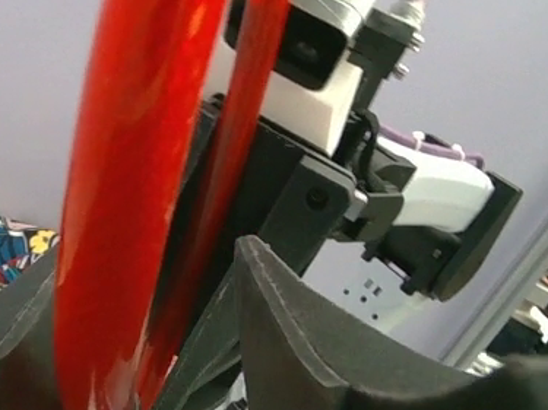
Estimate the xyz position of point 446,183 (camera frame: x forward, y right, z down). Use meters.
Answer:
(0.489, 0.124, -0.017)

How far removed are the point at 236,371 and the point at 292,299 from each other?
0.156m

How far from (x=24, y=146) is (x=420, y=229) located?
59.3 cm

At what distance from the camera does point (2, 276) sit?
0.815 metres

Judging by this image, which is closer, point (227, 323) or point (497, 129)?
point (227, 323)

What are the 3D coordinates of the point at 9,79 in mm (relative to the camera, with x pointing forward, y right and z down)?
(859, -386, -183)

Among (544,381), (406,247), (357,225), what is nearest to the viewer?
(544,381)

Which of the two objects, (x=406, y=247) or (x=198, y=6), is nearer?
(x=198, y=6)

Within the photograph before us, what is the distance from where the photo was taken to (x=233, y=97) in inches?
8.06

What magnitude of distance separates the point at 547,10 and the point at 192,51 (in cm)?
82.6

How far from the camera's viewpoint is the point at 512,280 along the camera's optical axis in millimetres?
905

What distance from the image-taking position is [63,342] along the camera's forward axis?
3.73 inches

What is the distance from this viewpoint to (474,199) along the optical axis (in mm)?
540

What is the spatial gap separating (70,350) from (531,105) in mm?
841

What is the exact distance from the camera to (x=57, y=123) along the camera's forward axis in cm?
87.7

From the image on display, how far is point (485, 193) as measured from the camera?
549 mm

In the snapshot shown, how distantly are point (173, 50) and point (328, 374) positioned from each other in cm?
4.5

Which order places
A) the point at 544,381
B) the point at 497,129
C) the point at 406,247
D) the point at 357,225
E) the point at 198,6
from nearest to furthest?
the point at 544,381 → the point at 198,6 → the point at 357,225 → the point at 406,247 → the point at 497,129

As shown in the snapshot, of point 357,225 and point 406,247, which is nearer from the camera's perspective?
point 357,225

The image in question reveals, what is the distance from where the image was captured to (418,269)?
0.583 meters

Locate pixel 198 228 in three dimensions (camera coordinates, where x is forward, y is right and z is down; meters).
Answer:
(0.227, -0.028, 0.008)

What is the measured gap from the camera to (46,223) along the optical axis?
0.927 meters

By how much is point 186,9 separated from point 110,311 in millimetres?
46
